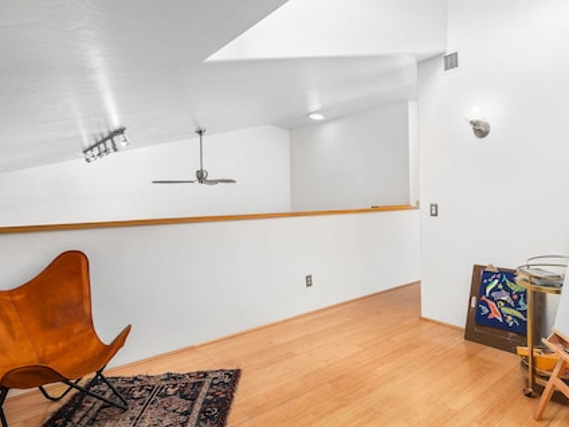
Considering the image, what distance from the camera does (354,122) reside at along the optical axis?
20.1 ft

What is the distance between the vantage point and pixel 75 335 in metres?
2.45

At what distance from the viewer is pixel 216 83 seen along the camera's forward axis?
133 inches

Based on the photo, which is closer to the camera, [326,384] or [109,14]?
[109,14]

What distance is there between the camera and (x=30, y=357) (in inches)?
90.0

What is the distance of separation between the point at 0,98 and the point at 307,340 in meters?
2.78

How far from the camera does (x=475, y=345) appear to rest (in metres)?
2.94

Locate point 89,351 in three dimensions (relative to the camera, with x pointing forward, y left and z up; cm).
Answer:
(242, 115, -82)

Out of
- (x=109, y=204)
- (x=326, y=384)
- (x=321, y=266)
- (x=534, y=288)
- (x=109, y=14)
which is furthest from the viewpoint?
(x=109, y=204)

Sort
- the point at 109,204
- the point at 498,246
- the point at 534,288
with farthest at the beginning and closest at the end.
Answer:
the point at 109,204
the point at 498,246
the point at 534,288

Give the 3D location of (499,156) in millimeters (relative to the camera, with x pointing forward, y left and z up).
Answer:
(2882, -1729, 459)

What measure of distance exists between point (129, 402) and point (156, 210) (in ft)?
16.0

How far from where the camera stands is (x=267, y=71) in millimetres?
3231

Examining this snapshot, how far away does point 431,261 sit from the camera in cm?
345

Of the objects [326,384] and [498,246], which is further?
[498,246]

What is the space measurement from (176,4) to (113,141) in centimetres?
374

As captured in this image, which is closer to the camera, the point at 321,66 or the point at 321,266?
the point at 321,66

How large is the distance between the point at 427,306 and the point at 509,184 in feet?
4.52

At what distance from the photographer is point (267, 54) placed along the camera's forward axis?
2.75 m

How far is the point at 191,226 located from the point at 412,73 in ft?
9.18

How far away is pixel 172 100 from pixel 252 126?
3289 millimetres

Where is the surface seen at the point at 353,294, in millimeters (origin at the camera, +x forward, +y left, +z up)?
(4332, -808, -926)

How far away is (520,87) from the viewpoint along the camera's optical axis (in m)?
2.73
